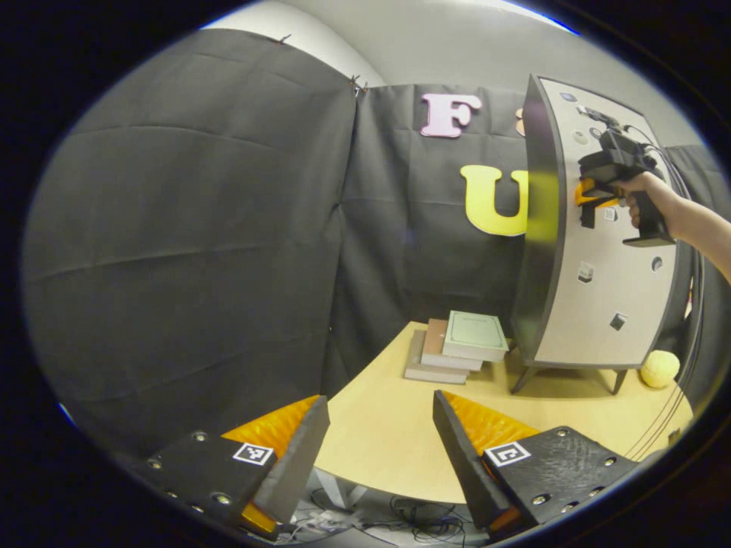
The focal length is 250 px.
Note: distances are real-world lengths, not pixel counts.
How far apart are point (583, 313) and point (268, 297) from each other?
92.3 cm

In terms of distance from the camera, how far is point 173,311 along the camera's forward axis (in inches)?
20.40

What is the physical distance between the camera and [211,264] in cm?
61.4

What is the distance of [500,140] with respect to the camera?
30.89 inches

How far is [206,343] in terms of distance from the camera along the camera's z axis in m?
0.611

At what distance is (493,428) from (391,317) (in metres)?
0.977

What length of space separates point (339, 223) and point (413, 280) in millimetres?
422

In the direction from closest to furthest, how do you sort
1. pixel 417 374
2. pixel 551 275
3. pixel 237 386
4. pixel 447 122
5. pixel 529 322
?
pixel 551 275, pixel 529 322, pixel 417 374, pixel 237 386, pixel 447 122

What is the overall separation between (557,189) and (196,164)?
0.907 m

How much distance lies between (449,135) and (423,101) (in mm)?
287

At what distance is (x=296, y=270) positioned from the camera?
879 mm

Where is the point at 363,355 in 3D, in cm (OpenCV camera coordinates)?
(-1.3, 45.7, 113.2)

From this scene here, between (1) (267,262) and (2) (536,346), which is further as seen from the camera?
(1) (267,262)

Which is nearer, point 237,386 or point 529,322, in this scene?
point 529,322

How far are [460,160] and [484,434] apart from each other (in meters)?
1.068

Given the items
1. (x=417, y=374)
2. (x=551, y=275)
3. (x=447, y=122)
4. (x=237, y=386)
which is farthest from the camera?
(x=447, y=122)

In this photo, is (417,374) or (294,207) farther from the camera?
(294,207)

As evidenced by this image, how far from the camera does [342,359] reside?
1154 mm

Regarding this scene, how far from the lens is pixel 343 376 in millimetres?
1157

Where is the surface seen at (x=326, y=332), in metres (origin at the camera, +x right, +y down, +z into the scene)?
(-0.176, 0.292, 1.037)

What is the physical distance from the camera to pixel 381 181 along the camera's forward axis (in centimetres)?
98.4

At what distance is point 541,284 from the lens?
45.6 centimetres

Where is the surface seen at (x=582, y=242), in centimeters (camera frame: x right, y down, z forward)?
(44.2, -7.7, 34.6)
